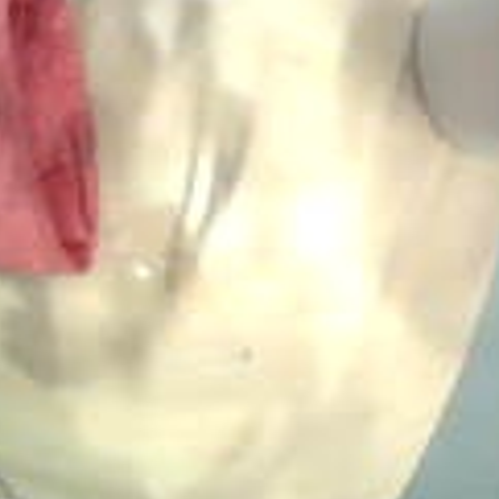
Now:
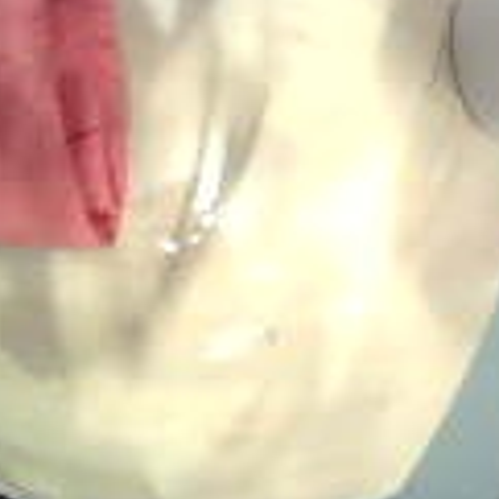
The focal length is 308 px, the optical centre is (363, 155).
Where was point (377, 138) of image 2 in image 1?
[348, 157]
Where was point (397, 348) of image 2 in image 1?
[384, 361]
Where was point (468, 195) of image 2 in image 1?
[445, 208]
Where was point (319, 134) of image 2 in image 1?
[290, 157]
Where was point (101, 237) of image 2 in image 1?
[74, 265]
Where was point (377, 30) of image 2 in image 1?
[343, 52]
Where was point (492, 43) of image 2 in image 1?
[458, 58]
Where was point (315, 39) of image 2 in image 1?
[281, 65]
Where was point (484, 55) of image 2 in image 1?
[450, 71]
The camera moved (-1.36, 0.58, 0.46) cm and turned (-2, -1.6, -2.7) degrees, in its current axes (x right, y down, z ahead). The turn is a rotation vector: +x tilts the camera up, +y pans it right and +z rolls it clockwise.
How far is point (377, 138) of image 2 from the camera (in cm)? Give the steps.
Same point in image 1: (348, 157)
Lens distortion: small
With the camera's turn undone = (348, 157) rotated by (2, 1.6, 2.7) degrees = (357, 146)
Parallax in x = 357 - 377 = -20 px
Pixels from centre = 357 - 363 = -6 px
Depth = (focal length * move right - pixels from centre * move ahead) / parallax = (308 * (-1.36) - (-6) * 0.46) / (-20) = (-418.88 - (-2.76)) / (-20) = -416.12 / (-20) = 20.8 cm
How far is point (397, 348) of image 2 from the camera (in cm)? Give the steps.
Same point in image 1: (384, 361)
Lens distortion: too large to triangulate
Estimated depth: about 25.3 cm
